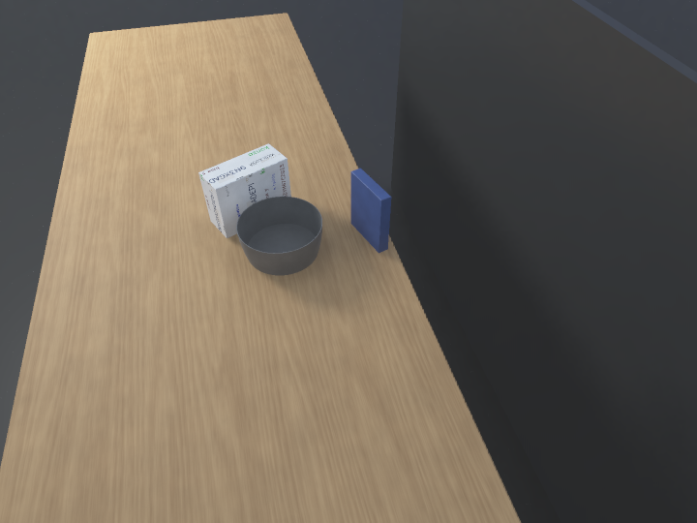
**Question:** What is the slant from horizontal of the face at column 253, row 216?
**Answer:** ~83°

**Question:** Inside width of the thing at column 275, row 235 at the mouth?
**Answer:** ~12 centimeters

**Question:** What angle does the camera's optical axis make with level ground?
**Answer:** ~46°

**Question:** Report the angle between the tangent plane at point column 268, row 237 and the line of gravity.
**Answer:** ~90°

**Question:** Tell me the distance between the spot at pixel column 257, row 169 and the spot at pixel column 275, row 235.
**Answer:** ~11 centimeters

